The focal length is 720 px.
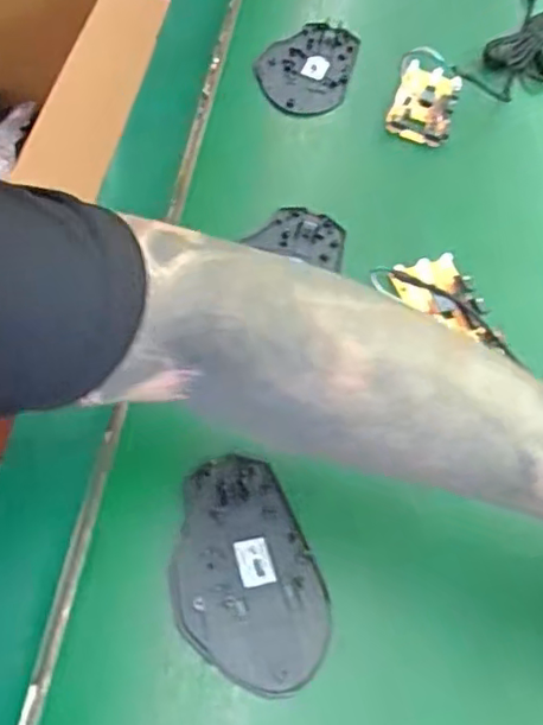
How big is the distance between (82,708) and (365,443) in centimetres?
28.7

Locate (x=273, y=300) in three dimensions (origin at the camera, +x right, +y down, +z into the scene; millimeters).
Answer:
(-1, -25, 276)

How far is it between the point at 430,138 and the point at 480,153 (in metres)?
0.041

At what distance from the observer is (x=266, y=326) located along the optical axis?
0.911 ft

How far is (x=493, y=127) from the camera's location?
575 millimetres

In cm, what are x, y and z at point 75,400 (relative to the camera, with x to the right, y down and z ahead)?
(-7.4, 1.2, 26.6)

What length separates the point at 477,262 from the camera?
0.520 meters

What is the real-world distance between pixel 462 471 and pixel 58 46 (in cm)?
78.3

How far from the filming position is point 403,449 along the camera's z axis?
0.307 meters

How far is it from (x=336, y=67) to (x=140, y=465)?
35.2cm

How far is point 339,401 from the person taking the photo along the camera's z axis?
0.287 metres

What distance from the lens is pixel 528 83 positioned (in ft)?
1.975

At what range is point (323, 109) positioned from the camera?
1.814ft

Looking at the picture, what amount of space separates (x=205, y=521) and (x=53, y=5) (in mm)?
678

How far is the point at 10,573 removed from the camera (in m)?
0.374

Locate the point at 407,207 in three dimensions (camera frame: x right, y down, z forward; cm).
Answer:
(9.7, -11.8, 53.2)

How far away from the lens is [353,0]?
749mm

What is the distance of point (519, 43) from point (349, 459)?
1.534 feet
